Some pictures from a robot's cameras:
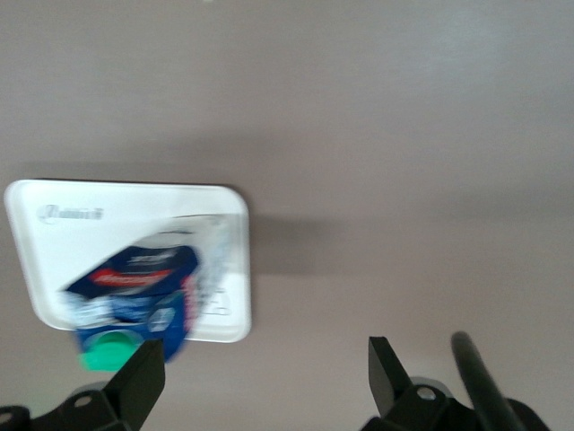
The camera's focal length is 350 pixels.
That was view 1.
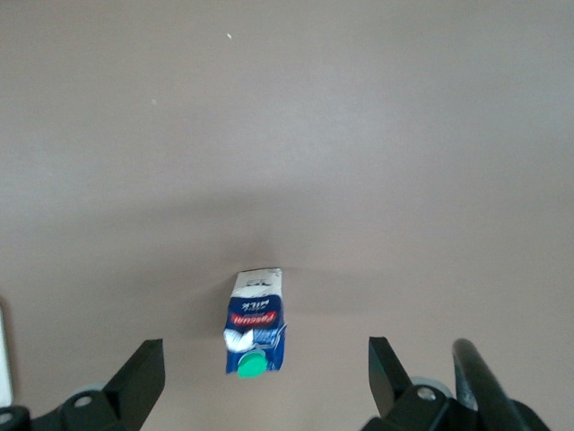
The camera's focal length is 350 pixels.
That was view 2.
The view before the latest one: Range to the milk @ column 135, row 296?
24.2 cm
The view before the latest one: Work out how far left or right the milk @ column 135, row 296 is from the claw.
9.6 cm to the left
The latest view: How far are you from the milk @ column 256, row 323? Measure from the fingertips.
19.7 cm
